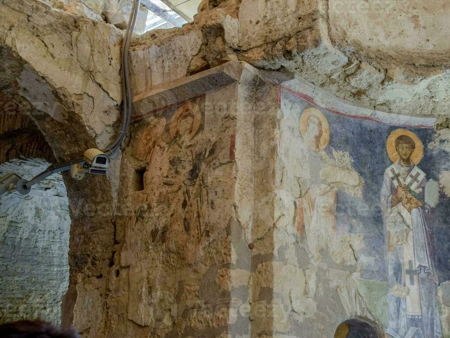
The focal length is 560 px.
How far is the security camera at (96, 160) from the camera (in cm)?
414.5
